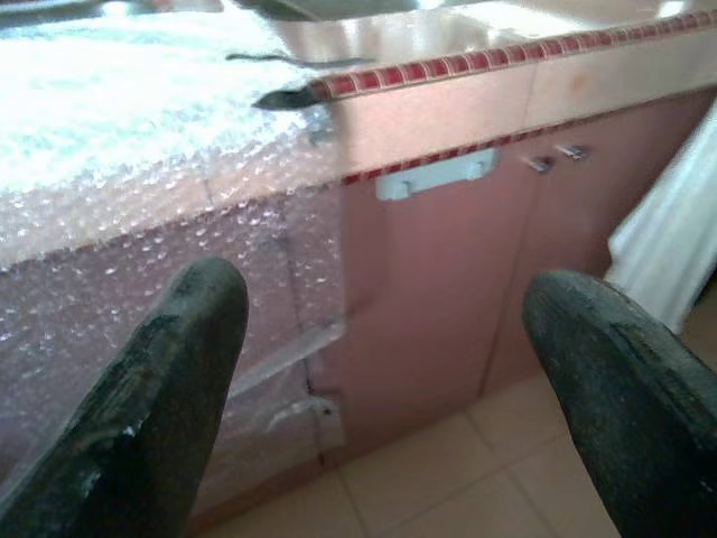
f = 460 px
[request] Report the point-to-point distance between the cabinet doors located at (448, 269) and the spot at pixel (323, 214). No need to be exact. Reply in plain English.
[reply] It comes to 29 centimeters.
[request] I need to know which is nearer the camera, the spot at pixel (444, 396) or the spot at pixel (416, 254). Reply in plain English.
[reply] The spot at pixel (416, 254), I think.
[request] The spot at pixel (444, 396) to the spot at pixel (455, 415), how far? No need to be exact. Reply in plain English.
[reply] I get 11 centimeters.
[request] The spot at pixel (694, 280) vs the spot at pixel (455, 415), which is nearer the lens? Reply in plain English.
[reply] Should be the spot at pixel (694, 280).
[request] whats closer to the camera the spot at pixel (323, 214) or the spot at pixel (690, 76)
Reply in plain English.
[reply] The spot at pixel (323, 214) is nearer.
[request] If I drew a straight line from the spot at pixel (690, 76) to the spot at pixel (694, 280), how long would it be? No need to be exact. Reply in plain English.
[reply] Roughly 33 centimeters in a straight line.
